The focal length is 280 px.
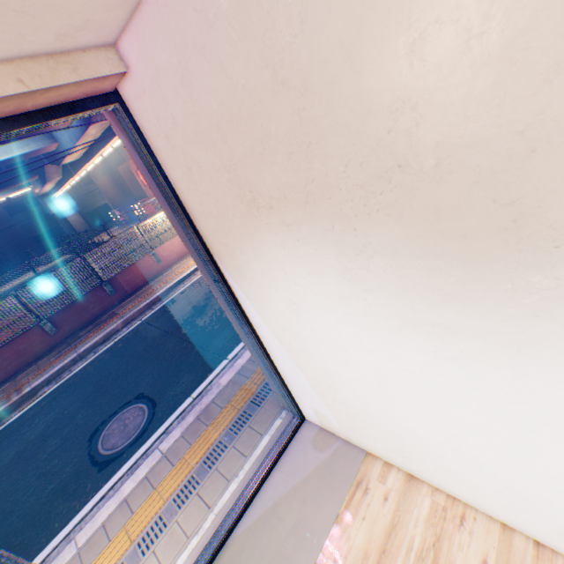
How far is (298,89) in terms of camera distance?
4.28ft

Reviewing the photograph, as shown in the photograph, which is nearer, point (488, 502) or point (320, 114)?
point (320, 114)

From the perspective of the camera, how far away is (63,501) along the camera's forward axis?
4.76 m

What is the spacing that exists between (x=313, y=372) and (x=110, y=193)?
4188cm

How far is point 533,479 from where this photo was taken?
1923 millimetres

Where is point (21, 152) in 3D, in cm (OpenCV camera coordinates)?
(-1590, -794, 1722)

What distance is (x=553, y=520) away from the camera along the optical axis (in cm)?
205

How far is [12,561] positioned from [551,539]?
13.0 feet

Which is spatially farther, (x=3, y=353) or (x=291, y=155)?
(x=3, y=353)

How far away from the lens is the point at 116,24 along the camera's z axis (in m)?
1.63

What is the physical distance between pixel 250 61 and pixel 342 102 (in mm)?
523

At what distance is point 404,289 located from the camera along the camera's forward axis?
1623 millimetres

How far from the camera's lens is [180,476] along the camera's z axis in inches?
160

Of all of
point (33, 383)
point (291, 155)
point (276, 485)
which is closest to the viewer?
point (291, 155)

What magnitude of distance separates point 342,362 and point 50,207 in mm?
44620

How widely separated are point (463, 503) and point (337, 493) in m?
1.23

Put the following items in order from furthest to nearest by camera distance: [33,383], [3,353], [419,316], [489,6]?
1. [3,353]
2. [33,383]
3. [419,316]
4. [489,6]

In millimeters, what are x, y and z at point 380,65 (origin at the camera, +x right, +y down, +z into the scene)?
(371, -816, 1063)

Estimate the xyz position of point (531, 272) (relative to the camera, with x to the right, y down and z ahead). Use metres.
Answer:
(1.04, -0.04, 1.17)

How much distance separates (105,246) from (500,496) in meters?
12.6

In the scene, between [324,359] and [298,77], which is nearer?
[298,77]

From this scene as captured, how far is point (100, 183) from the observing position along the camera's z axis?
119 ft

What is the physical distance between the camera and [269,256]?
224cm
